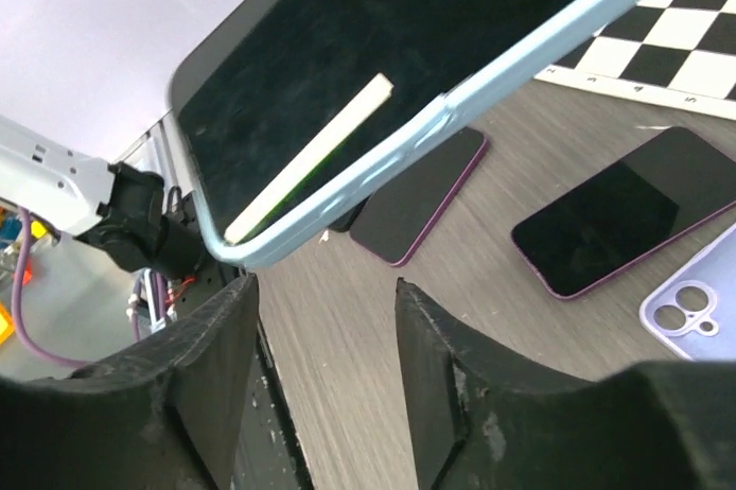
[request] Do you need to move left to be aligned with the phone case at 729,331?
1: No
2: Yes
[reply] 1
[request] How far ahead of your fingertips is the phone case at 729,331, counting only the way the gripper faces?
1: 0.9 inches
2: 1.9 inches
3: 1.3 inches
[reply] 2
